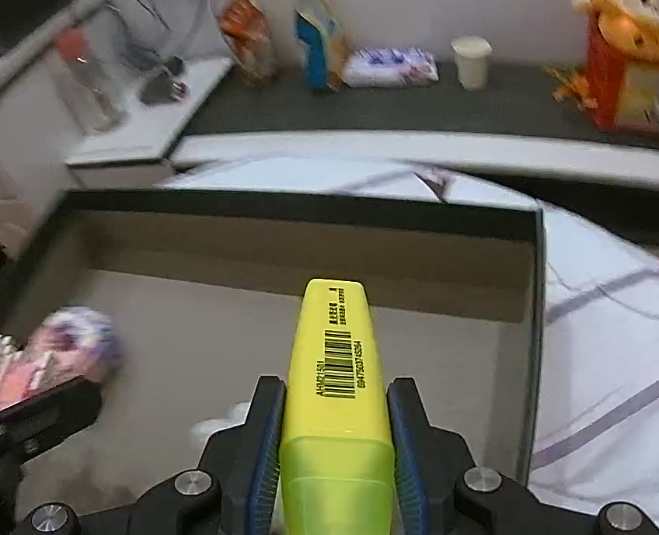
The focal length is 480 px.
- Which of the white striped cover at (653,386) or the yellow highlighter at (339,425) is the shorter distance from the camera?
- The yellow highlighter.
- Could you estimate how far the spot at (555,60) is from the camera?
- About 35.4 in.
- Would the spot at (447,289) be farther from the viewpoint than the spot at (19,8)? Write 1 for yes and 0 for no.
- 0
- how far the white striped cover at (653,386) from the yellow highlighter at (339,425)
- About 6.5 in.
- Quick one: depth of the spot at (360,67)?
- About 37.7 in.
